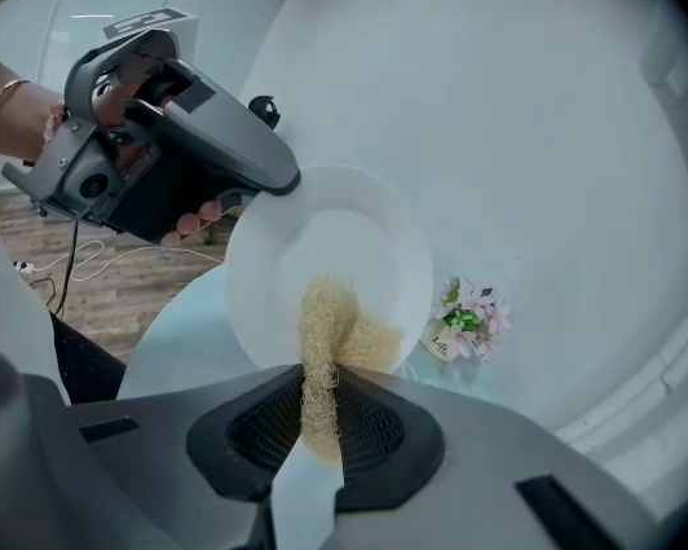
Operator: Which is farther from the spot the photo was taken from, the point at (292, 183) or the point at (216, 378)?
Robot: the point at (216, 378)
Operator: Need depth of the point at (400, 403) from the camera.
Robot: 6.9 cm
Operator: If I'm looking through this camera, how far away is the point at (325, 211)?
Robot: 11.9 cm
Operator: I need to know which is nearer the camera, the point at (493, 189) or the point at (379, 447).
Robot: the point at (379, 447)
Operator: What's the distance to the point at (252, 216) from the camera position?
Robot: 9.6 cm
